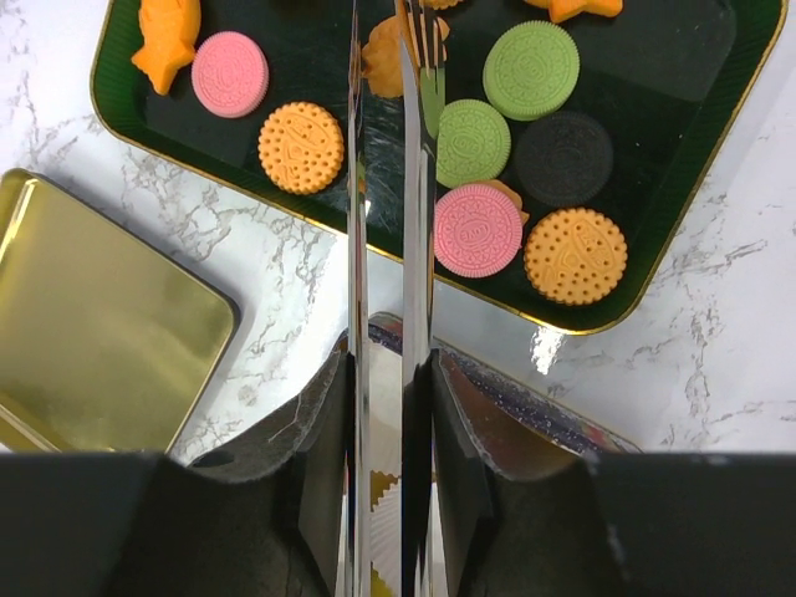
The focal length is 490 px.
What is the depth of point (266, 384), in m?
0.295
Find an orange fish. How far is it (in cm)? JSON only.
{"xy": [169, 24], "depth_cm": 26.1}
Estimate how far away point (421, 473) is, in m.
0.124
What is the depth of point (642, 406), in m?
0.252
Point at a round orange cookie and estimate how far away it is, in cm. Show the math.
Pixel: (302, 146)
Endpoints: (301, 102), (301, 193)
Span in the image = 193 - 102 = 91 px
Physical span ~ 4.7 cm
Distance from the camera = focal length * physical span / span in the image = 490 * 4.7 / 91 = 25.3 cm
